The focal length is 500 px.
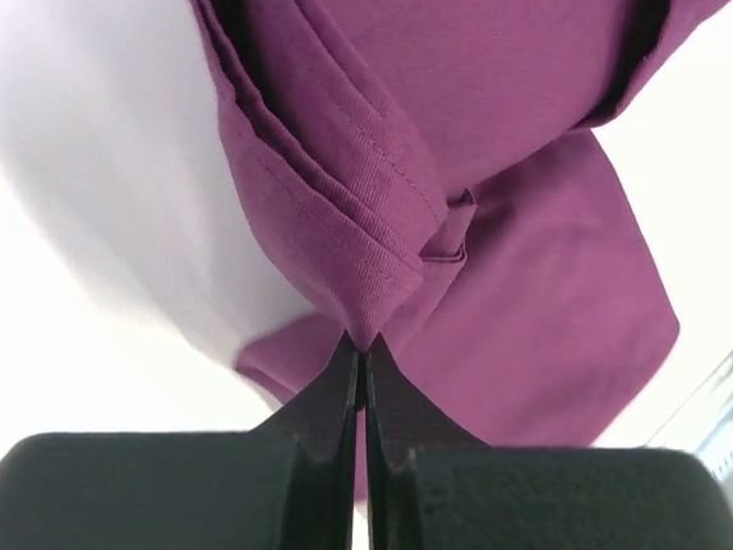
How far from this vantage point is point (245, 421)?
0.981 feet

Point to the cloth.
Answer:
(460, 161)

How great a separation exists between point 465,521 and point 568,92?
0.20m

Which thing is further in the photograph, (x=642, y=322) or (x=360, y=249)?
(x=642, y=322)

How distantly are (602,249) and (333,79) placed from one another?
28.5cm

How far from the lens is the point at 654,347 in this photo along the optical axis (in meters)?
0.38

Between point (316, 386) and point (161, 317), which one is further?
point (161, 317)

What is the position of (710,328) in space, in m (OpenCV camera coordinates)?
(0.343, 0.054, 0.491)

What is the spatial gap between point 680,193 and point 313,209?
1.457 feet

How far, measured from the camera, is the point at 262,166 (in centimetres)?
10.4

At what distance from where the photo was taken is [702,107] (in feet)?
1.42

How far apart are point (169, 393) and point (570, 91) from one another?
24.9 centimetres

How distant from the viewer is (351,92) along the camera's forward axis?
0.343ft

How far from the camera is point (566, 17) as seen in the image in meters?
0.18

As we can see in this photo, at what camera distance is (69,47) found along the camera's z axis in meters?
0.23

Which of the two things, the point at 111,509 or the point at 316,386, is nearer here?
the point at 111,509

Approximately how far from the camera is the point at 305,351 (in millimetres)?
290

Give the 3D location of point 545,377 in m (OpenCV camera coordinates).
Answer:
(0.120, 0.068, 0.331)
